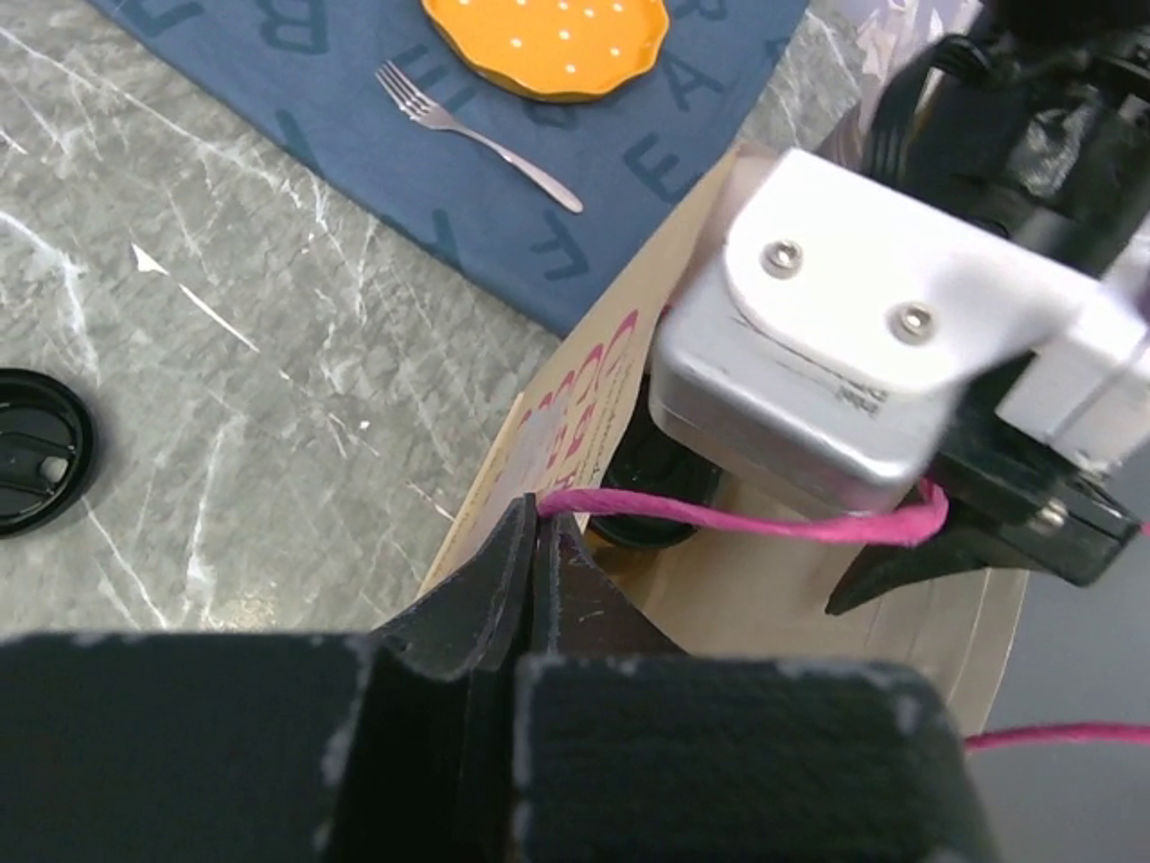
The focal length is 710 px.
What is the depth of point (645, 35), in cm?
55.6
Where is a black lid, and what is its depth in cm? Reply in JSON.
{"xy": [45, 423], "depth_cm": 37.3}
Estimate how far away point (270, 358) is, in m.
0.422
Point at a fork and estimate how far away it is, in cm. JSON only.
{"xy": [405, 94], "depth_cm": 48.9}
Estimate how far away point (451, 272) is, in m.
0.470
